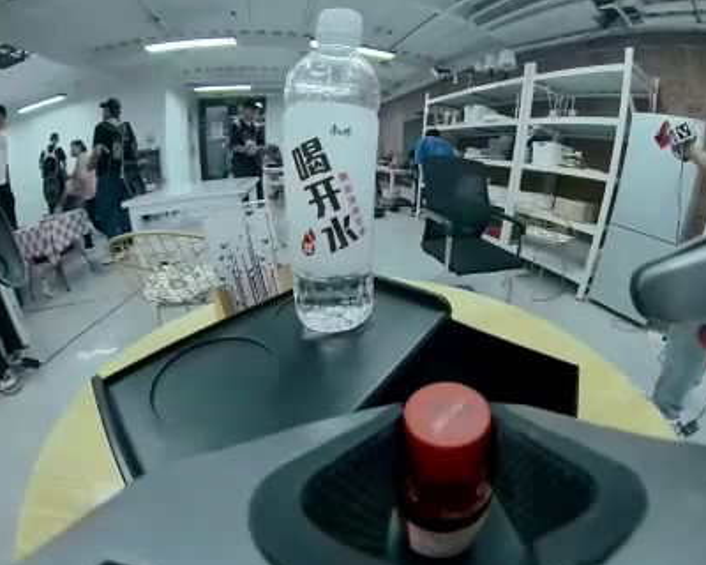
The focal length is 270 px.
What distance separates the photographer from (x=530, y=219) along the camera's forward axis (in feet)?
7.24

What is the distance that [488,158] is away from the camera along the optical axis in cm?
260.0

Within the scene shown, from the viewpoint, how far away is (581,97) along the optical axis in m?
1.70

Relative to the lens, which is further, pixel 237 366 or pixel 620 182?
pixel 620 182

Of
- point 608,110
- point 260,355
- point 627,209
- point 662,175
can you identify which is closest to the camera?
point 260,355

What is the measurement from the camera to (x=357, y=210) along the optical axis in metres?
0.17

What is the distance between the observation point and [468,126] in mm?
2699

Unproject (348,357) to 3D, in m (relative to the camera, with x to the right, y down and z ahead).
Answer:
(-0.004, 0.050, 0.179)

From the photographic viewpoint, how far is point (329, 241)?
6.91 inches

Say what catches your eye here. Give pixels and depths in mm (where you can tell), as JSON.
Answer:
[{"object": "box", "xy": [479, 364], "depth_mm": 201}, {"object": "tall clear water bottle", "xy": [330, 179]}, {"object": "red cap", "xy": [449, 435]}]

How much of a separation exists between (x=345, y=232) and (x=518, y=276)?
8.235ft

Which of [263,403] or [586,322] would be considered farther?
[586,322]

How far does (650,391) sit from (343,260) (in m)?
1.84

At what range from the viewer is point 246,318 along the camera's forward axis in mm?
225

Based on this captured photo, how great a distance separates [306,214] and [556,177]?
325.1cm

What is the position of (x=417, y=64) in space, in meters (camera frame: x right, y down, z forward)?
(0.887, -3.883, 3.853)

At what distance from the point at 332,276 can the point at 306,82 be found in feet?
0.41

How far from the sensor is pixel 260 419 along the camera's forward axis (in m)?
0.14
